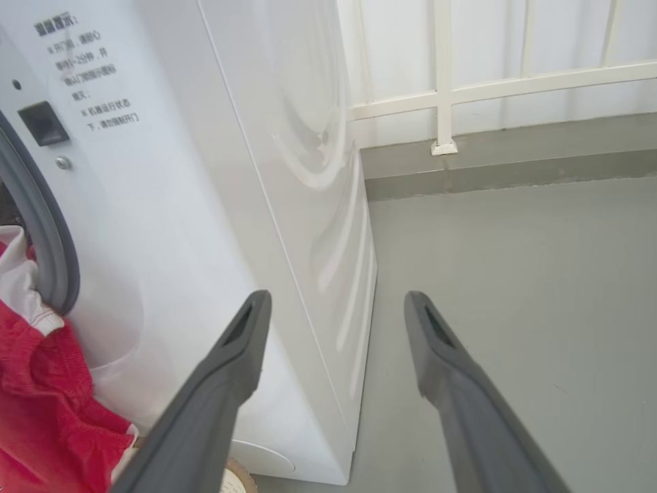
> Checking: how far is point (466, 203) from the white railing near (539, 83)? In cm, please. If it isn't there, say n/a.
33.3 centimetres
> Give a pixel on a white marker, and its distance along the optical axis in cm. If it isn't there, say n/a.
n/a
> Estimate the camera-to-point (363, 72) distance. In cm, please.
86.6 centimetres
